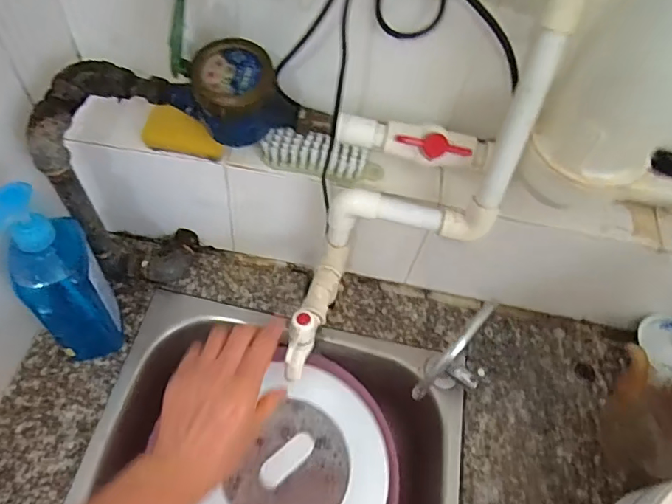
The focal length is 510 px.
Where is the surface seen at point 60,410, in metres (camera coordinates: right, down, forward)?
(-0.326, 0.188, 0.586)

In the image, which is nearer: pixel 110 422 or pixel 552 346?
pixel 110 422

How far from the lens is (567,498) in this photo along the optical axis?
600 mm

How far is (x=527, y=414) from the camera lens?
649 millimetres

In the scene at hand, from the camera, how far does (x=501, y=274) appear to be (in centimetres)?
69.4

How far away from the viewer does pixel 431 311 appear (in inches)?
28.15

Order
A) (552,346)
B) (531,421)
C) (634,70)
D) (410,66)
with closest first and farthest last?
1. (634,70)
2. (410,66)
3. (531,421)
4. (552,346)

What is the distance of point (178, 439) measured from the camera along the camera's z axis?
0.40 m

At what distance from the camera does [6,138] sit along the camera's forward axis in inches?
20.10

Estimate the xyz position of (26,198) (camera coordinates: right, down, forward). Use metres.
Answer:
(-0.278, -0.048, 0.441)

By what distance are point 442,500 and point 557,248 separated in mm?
331

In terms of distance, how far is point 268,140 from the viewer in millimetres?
571

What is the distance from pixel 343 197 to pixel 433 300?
259mm

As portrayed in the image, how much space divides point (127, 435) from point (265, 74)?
43.3cm

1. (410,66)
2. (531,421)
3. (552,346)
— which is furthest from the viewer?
(552,346)

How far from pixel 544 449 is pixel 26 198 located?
0.63 meters

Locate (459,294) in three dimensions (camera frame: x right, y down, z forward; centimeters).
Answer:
(17.6, 6.1, 73.9)

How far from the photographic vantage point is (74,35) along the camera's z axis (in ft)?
1.88

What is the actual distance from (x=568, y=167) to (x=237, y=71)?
32.1 centimetres

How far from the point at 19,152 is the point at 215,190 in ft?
0.71

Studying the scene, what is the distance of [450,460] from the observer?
61.3 cm

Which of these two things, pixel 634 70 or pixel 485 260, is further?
pixel 485 260

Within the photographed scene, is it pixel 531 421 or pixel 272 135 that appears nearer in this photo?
pixel 272 135
